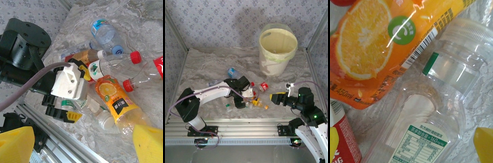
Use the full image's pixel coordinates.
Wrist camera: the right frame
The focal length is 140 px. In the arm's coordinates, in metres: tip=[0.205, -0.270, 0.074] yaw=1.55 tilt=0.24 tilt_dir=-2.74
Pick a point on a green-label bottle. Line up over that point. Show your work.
Green-label bottle: pixel (430, 122)
Going straight down, the gripper lands at: (405, 133)
Error right in the image ≈ 0.017 m
Error up in the image ≈ 0.008 m
Image right, in the arm's axes = (cos(yaw), sin(yaw)) = (cos(1.55), sin(1.55)) = (0.021, 1.000)
Image up, in the arm's axes = (-sin(yaw), cos(yaw)) = (-1.000, 0.021)
Move = error right × image right + error up × image up = 0.017 × (0.021, 1.000) + 0.008 × (-1.000, 0.021) = (-0.008, 0.017) m
Target = tip + move = (0.205, -0.270) + (-0.008, 0.017) = (0.197, -0.253) m
Distance to move = √((-0.008)² + 0.017²) = 0.019 m
Lined up to begin with (within 0.02 m)? 0.019 < 0.02, so yes
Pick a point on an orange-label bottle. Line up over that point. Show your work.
Orange-label bottle: pixel (377, 45)
Going straight down, the gripper lands at: (405, 133)
Error right in the image ≈ -0.015 m
Error up in the image ≈ 0.060 m
Image right, in the arm's axes = (cos(yaw), sin(yaw)) = (cos(1.55), sin(1.55)) = (0.021, 1.000)
Image up, in the arm's axes = (-sin(yaw), cos(yaw)) = (-1.000, 0.021)
Move = error right × image right + error up × image up = -0.015 × (0.021, 1.000) + 0.060 × (-1.000, 0.021) = (-0.060, -0.014) m
Target = tip + move = (0.205, -0.270) + (-0.060, -0.014) = (0.145, -0.284) m
Distance to move = √((-0.060)² + (-0.014)²) = 0.062 m
Lined up to begin with (within 0.02 m)? 0.062 ≥ 0.02, so no
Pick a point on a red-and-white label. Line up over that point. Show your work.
Red-and-white label: pixel (347, 143)
Going straight down, the gripper lands at: (405, 133)
Error right in the image ≈ -0.056 m
Error up in the image ≈ -0.026 m
Image right, in the arm's axes = (cos(yaw), sin(yaw)) = (cos(1.55), sin(1.55)) = (0.021, 1.000)
Image up, in the arm's axes = (-sin(yaw), cos(yaw)) = (-1.000, 0.021)
Move = error right × image right + error up × image up = -0.056 × (0.021, 1.000) + (-0.026) × (-1.000, 0.021) = (0.025, -0.057) m
Target = tip + move = (0.205, -0.270) + (0.025, -0.057) = (0.230, -0.327) m
Distance to move = √(0.025² + (-0.057)²) = 0.062 m
Lined up to begin with (within 0.02 m)? 0.062 ≥ 0.02, so no
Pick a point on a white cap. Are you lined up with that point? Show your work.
White cap: pixel (471, 38)
Going straight down, the gripper lands at: (405, 133)
Error right in the image ≈ 0.044 m
Error up in the image ≈ 0.064 m
Image right, in the arm's axes = (cos(yaw), sin(yaw)) = (cos(1.55), sin(1.55)) = (0.021, 1.000)
Image up, in the arm's axes = (-sin(yaw), cos(yaw)) = (-1.000, 0.021)
Move = error right × image right + error up × image up = 0.044 × (0.021, 1.000) + 0.064 × (-1.000, 0.021) = (-0.063, 0.045) m
Target = tip + move = (0.205, -0.270) + (-0.063, 0.045) = (0.142, -0.225) m
Distance to move = √((-0.063)² + 0.045²) = 0.077 m
Lined up (within 0.02 m)? 0.077 ≥ 0.02, so no
